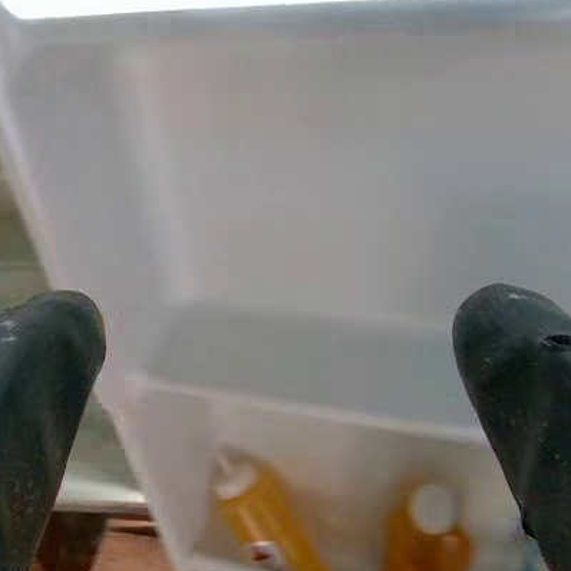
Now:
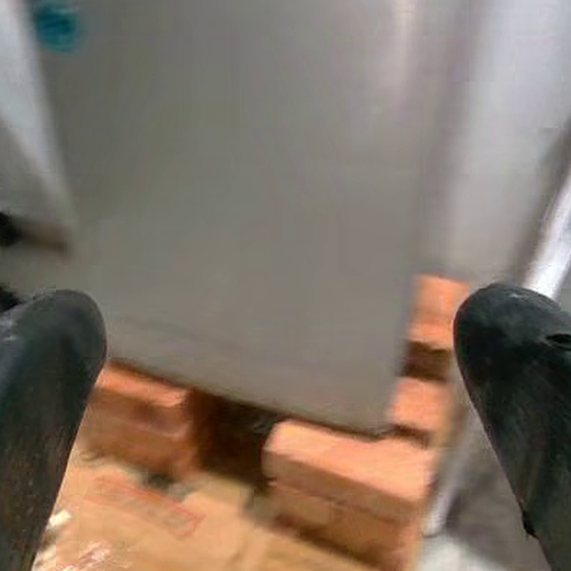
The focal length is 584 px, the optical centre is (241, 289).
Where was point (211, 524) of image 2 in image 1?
out of view
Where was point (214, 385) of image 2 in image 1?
hidden
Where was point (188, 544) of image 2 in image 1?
out of view
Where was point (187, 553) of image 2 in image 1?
out of view
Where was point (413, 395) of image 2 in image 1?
hidden
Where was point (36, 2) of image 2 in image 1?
out of view
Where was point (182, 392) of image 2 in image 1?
out of view
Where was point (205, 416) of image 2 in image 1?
hidden
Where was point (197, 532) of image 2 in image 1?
out of view
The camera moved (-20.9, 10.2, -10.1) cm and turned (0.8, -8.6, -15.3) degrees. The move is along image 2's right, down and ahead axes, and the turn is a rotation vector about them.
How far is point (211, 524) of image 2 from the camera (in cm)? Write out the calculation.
In image 1: out of view, so can't triangulate
Depth ≈ 90.3 cm
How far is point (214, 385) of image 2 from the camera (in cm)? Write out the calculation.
In image 1: hidden, so can't triangulate
Depth ≈ 83.2 cm
